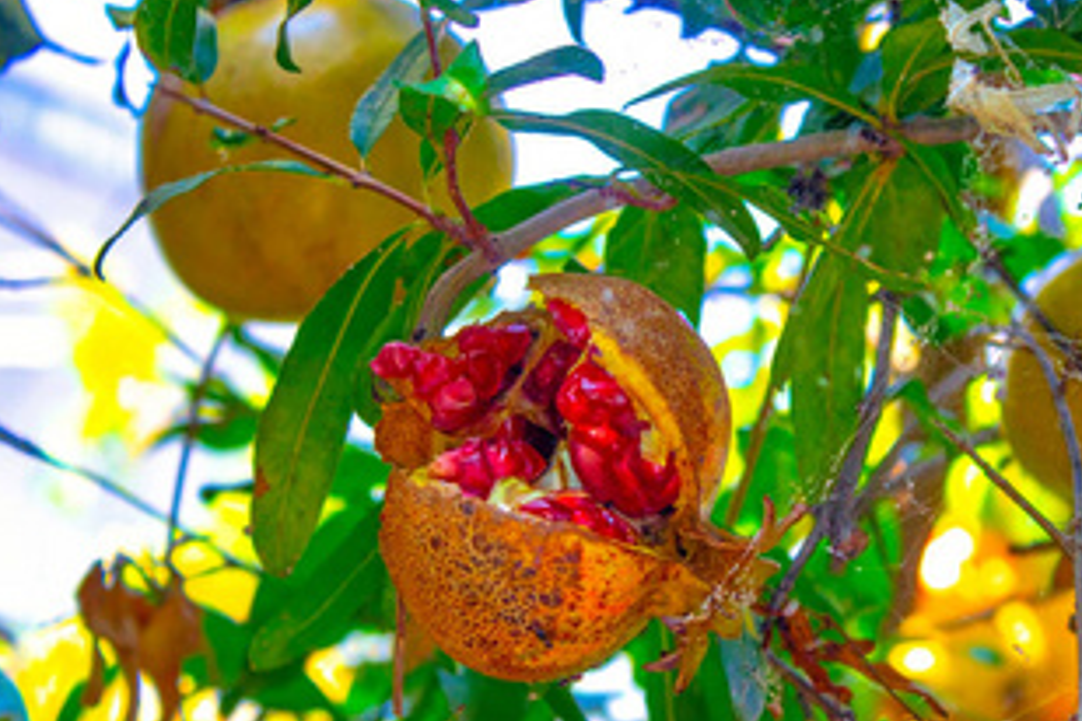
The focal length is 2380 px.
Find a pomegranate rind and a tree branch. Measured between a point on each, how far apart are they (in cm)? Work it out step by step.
Pomegranate rind: pixel (519, 582), depth ≈ 47.9 cm
Tree branch: pixel (313, 159), depth ≈ 51.0 cm
Offset across the image ≈ 10.0 cm
Depth offset = 51.0 - 47.9 = 3.1 cm
Total distance = sqrt(offset across the image^2 + depth offset^2) = sqrt(10.0^2 + 3.1^2) = 10.5 cm
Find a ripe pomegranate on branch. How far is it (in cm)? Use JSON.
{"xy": [562, 484], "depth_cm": 53.4}
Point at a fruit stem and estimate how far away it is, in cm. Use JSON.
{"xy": [439, 68], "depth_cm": 50.2}
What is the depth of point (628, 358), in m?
0.495
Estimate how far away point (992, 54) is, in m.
0.531
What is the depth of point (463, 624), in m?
0.483
